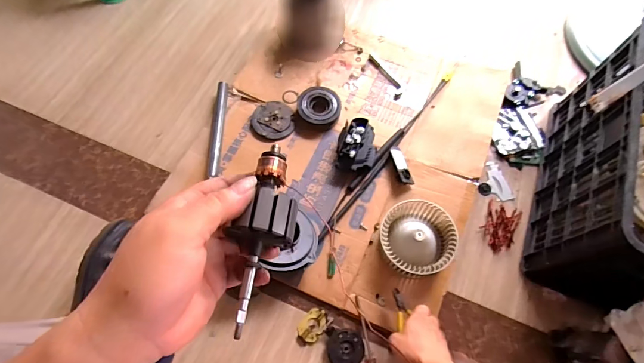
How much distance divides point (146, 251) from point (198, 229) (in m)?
0.028

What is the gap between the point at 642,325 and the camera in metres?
0.550

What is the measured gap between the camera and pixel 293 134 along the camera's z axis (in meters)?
0.867

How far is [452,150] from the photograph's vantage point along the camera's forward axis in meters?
0.833

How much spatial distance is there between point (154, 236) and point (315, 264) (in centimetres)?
55.7

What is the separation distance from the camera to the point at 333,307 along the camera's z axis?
710 millimetres

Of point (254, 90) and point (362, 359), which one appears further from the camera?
point (254, 90)

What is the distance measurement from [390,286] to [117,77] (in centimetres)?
85.8

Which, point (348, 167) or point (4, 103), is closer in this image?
point (348, 167)

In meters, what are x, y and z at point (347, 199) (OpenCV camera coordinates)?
(0.056, 0.040, 0.796)

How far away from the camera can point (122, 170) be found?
829 mm

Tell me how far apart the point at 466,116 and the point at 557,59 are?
1.324ft

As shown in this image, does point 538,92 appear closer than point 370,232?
No

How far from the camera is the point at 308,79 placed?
0.943 meters

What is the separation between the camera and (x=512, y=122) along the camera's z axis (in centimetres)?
89.5

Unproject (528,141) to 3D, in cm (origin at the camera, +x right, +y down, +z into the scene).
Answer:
(49.5, -9.5, 86.5)

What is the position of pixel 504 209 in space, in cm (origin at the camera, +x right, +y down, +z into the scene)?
(41.2, 6.4, 81.4)

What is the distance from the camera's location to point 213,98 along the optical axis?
0.909 meters

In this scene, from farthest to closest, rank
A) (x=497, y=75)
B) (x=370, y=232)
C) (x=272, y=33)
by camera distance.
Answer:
1. (x=272, y=33)
2. (x=497, y=75)
3. (x=370, y=232)

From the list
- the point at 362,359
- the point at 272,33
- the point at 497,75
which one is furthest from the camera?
the point at 272,33

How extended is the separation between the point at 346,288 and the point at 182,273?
1.828ft

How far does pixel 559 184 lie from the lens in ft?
2.444

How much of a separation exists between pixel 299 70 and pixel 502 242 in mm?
646
